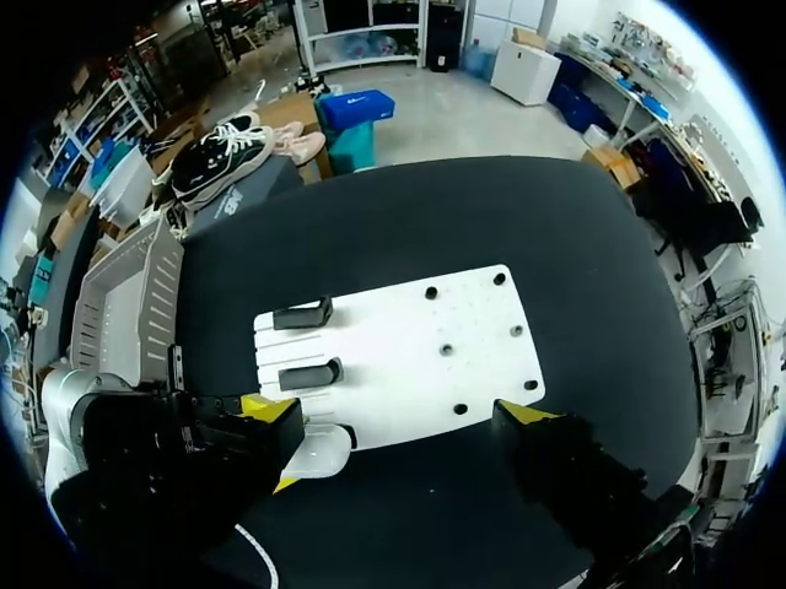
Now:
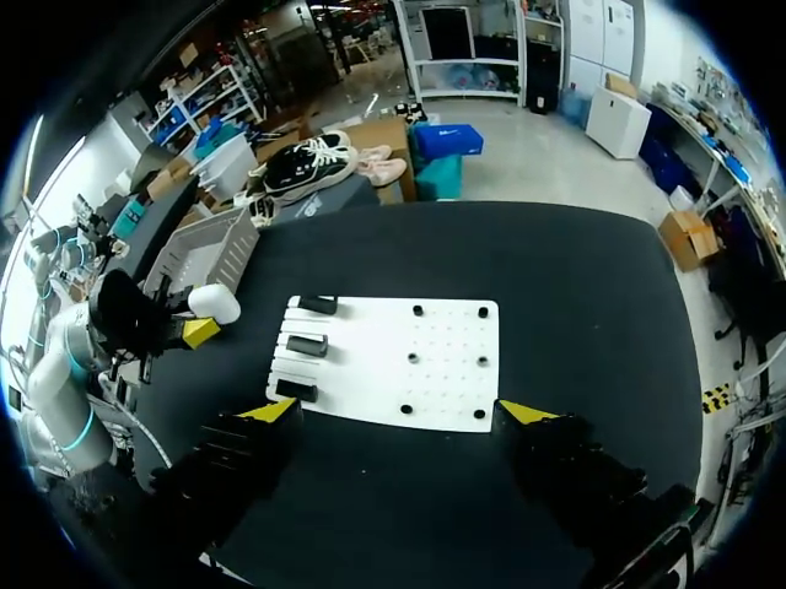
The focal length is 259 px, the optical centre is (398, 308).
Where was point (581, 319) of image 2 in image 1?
[579, 266]
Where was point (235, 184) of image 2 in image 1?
[136, 204]
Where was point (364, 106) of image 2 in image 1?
[253, 94]
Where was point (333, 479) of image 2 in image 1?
[403, 513]
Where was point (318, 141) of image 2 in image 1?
[227, 127]
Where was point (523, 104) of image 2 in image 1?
[423, 65]
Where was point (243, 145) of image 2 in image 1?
[139, 159]
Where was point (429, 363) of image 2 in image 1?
[464, 350]
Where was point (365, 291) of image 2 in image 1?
[350, 286]
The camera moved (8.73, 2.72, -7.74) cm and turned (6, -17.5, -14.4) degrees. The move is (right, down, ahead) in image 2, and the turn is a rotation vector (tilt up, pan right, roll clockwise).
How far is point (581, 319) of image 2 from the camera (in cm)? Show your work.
Match in image 1: (579, 266)
Lens distortion: too large to triangulate
Estimated depth ≈ 28.1 cm
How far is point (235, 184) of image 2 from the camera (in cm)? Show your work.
Match in image 1: (136, 204)
Lens distortion: too large to triangulate
Estimated depth ≈ 132.1 cm
